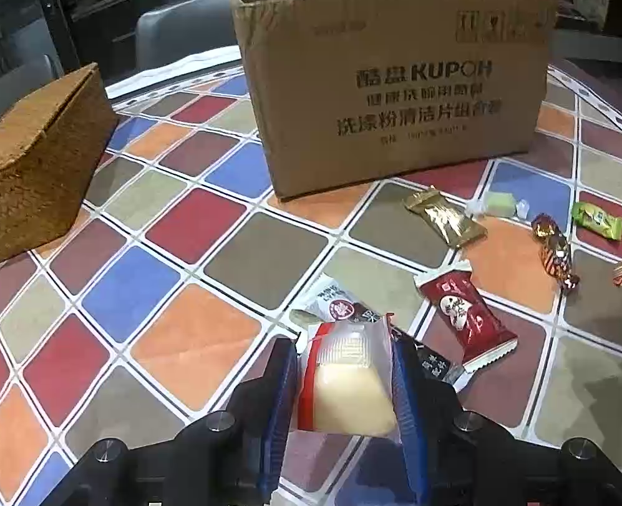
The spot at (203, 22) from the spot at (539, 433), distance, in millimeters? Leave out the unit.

780

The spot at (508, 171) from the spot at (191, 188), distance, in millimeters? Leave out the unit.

276

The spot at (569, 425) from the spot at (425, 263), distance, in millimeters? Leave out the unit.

134

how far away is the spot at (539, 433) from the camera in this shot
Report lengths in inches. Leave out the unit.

6.0

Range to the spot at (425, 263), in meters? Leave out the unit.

0.238

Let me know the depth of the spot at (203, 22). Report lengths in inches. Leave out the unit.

24.5

